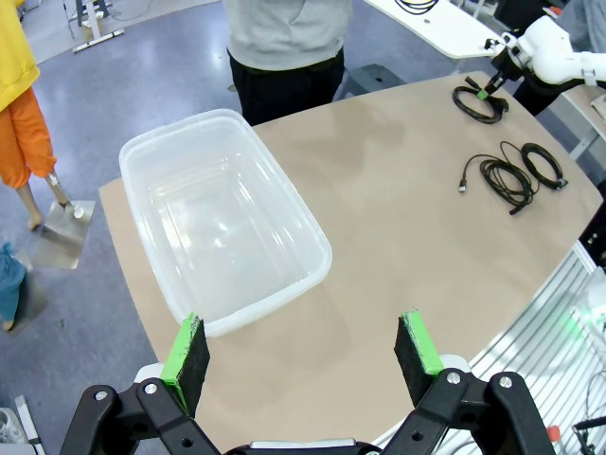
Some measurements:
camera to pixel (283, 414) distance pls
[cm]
42 centimetres
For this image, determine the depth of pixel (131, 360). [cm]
119 centimetres
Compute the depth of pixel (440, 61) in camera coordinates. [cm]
255 centimetres
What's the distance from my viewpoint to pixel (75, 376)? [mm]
1110 millimetres
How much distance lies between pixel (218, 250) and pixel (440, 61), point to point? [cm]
287 centimetres
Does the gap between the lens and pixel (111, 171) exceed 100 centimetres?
Yes
